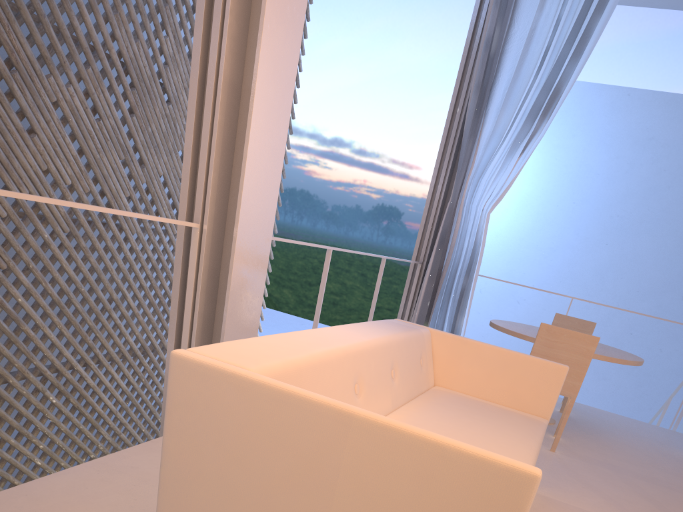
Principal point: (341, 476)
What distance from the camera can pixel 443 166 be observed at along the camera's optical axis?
2.66 m

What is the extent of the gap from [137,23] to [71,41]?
496 mm

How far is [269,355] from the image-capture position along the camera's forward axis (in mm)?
807

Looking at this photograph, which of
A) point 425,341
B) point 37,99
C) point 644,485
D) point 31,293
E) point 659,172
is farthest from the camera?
point 659,172

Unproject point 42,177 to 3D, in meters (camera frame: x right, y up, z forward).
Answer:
(-1.36, 1.36, 2.50)

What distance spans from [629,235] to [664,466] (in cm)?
702

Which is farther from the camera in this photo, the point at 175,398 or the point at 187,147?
the point at 187,147

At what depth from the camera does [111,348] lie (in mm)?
3308

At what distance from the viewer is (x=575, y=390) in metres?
1.85

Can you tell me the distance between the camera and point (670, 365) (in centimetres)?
788

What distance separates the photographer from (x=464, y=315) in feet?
9.29

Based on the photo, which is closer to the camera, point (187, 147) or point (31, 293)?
point (187, 147)

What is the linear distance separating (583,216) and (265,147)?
808 centimetres

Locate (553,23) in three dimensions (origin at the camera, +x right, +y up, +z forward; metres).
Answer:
(0.92, 1.96, 2.37)

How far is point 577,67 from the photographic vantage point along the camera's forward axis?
239 centimetres

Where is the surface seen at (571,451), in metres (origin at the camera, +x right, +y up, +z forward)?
(0.84, 0.09, 2.00)

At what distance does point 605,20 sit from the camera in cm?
230

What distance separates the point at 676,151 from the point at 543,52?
6.34 m

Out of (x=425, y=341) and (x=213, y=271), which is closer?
(x=213, y=271)

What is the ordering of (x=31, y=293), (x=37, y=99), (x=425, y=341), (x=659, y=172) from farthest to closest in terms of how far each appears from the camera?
(x=659, y=172)
(x=31, y=293)
(x=37, y=99)
(x=425, y=341)

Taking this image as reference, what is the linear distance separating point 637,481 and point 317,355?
142 centimetres

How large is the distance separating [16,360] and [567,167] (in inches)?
309

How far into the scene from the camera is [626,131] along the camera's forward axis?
23.9 ft
